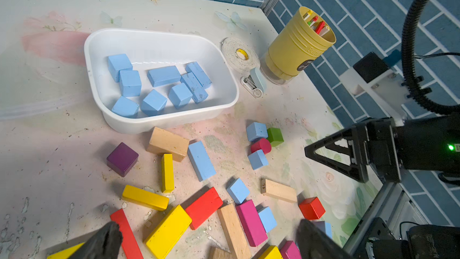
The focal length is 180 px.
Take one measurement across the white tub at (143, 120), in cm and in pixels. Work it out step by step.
Physical size ≈ 24.6 cm
Edges: (90, 86), (226, 61)
Apparent size = sqrt((226 - 90)^2 + (86 - 61)^2) = 138 px
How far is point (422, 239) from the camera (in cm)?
32.0
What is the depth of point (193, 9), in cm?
52.5
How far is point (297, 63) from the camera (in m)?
0.465
